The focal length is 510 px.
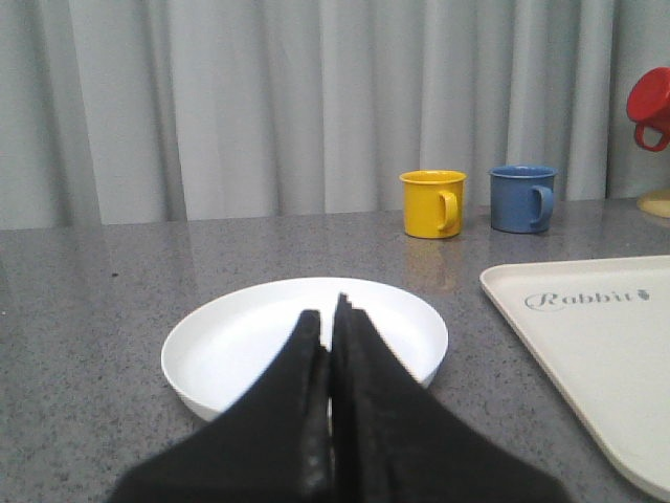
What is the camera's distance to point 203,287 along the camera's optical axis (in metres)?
0.504

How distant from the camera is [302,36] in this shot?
72.1 centimetres

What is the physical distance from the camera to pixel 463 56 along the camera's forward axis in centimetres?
72.8

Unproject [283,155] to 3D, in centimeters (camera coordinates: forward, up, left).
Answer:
(76.2, 10.8, 7.8)

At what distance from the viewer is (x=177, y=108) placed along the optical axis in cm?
72.1

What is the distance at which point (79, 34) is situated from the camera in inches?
27.12

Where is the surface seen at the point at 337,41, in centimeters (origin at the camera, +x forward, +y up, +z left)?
(70.7, 25.6, -0.2)

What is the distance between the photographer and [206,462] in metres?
0.060

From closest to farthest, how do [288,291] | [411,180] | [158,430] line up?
[158,430]
[288,291]
[411,180]

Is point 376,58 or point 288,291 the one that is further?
point 376,58

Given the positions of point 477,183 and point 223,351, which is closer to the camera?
point 223,351

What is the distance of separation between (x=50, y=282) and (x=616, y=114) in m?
0.771

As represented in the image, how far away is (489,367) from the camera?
1.087 ft

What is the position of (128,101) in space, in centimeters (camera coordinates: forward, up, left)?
(71.8, 17.7, 28.8)

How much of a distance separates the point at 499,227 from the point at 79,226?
0.599 metres

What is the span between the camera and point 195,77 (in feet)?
2.327

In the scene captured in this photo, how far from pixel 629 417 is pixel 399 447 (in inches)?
10.43

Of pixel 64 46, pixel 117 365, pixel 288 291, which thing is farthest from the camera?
pixel 64 46

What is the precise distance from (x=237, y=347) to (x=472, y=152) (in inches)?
20.43

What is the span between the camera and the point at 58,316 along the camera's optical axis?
1.491ft

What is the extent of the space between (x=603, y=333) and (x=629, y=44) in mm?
549

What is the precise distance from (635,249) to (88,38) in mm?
715
